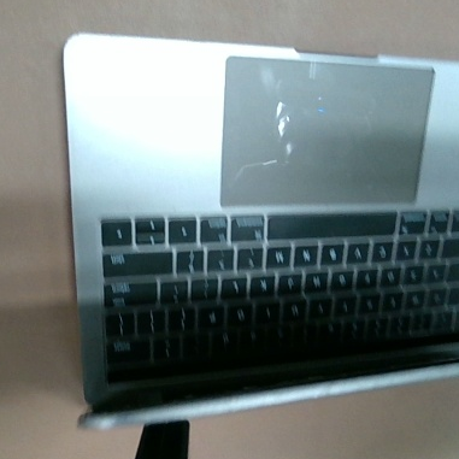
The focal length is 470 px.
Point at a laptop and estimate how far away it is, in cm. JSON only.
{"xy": [293, 213], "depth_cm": 28.6}
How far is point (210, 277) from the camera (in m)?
0.285
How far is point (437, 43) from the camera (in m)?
0.282
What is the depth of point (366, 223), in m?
0.301
